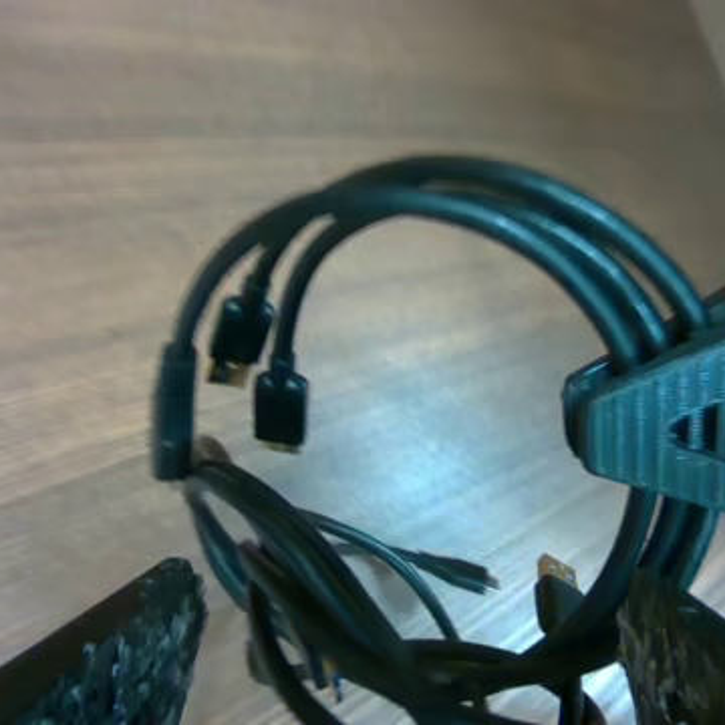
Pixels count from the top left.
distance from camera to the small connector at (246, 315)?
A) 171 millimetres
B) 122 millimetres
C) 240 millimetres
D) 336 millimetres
A)
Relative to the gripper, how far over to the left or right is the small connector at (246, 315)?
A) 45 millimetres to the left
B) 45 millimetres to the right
A)
